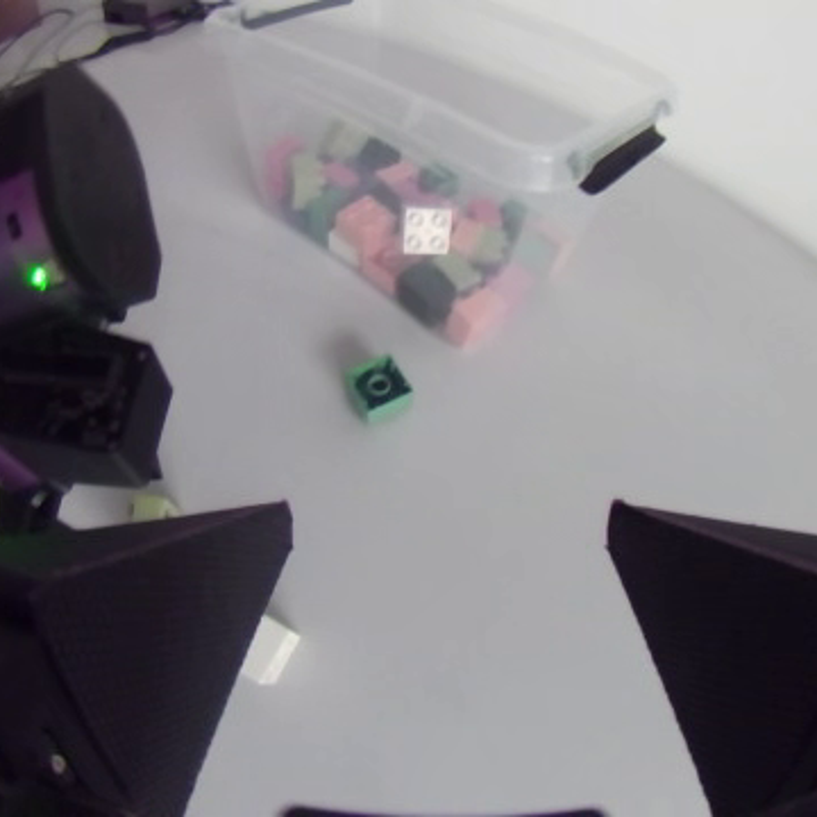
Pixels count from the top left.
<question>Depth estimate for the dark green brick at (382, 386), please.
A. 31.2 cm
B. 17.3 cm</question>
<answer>A</answer>
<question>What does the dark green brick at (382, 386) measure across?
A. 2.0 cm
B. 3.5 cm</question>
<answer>B</answer>
